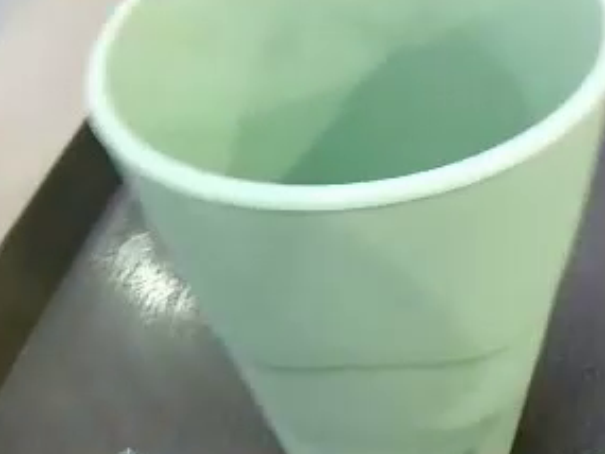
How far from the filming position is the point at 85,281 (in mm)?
309

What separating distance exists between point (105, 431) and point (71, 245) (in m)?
0.095

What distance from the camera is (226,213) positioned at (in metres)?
0.099

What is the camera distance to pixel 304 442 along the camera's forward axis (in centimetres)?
16.9

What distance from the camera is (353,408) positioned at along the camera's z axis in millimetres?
140

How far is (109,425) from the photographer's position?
260 mm

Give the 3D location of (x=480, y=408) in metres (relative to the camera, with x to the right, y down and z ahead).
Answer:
(0.036, 0.036, 0.148)

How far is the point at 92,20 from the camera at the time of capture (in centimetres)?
46.9

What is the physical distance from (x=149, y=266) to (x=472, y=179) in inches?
9.12

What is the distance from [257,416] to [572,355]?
0.108m

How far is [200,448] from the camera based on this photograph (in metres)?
0.248

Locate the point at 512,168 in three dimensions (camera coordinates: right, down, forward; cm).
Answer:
(2.6, -0.7, 9.2)

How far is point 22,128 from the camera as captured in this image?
40.4 cm

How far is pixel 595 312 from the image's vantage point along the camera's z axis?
25.4cm

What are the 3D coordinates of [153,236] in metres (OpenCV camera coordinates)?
(-0.062, 0.004, 0.317)
